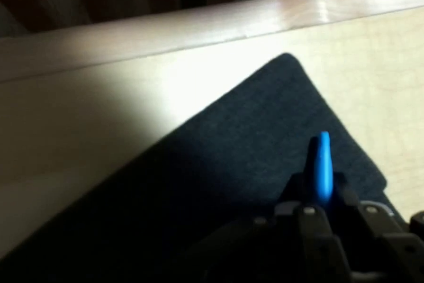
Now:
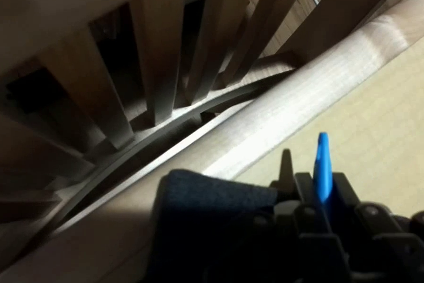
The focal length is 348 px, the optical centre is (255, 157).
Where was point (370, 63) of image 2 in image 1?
[268, 22]
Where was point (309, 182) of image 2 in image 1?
on the gripper
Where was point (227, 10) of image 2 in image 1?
out of view
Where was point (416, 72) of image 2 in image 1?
[325, 53]
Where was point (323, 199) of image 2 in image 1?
on the gripper
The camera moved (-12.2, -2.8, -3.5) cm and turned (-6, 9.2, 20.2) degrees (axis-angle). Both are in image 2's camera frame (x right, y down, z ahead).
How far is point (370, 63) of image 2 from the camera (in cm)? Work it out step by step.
In image 1: (268, 22)
Lens distortion: small
Without the rotation = (268, 22) rotated by (6, -9.2, -20.2) degrees = (155, -10)
Parallax in x = 155 - 370 = -215 px
Pixels from centre = 155 - 255 = -100 px
Depth = (focal length * move right - pixels from centre * move ahead) / parallax = (348 * (-12.2) - (-100) * (-3.5)) / (-215) = (-4245.6 - 350) / (-215) = -4595.6 / (-215) = 21.4 cm
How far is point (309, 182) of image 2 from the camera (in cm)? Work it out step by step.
In image 1: it moves with the camera, so can't triangulate
Depth by eye: about 15.6 cm
